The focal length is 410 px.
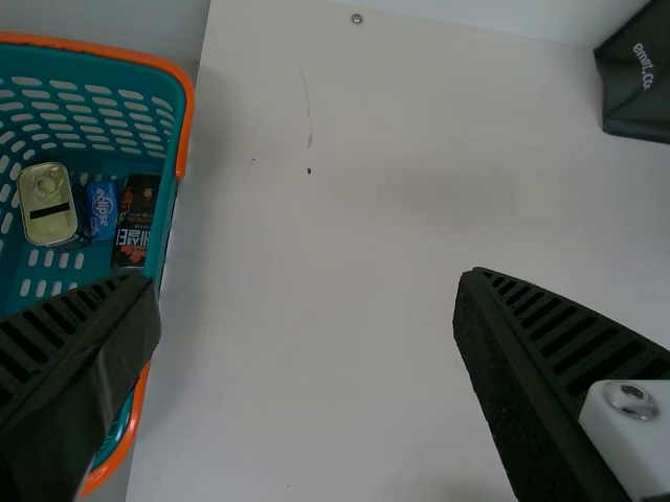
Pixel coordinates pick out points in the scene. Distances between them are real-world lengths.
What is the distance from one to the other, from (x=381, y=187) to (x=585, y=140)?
0.887ft

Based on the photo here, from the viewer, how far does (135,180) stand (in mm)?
484

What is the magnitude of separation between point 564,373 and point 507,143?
1.491 feet

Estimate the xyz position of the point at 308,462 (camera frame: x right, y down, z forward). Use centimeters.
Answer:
(-2.4, 19.3, 35.8)

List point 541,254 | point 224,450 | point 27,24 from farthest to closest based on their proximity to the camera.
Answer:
point 27,24, point 541,254, point 224,450

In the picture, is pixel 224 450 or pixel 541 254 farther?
pixel 541 254

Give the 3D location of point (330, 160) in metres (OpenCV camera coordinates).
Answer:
(-0.005, -0.090, 0.438)

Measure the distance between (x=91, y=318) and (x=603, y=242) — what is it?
0.52m

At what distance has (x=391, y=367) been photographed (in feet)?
1.28

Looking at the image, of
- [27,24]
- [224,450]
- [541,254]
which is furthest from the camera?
[27,24]

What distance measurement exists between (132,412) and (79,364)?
25.8 cm

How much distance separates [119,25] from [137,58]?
21.3cm

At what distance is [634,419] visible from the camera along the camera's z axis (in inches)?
2.37

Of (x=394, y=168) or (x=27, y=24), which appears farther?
(x=27, y=24)

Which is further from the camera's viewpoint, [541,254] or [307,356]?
[541,254]

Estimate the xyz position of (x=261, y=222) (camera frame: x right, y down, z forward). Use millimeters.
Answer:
(-74, -22, 409)

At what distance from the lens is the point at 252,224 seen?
16.04 inches

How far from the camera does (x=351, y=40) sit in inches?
18.92

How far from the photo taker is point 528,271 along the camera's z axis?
438 millimetres

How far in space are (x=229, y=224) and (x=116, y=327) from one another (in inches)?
12.74

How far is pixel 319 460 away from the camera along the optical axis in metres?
0.36

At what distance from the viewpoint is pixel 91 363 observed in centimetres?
7.8

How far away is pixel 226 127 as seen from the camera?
431 millimetres
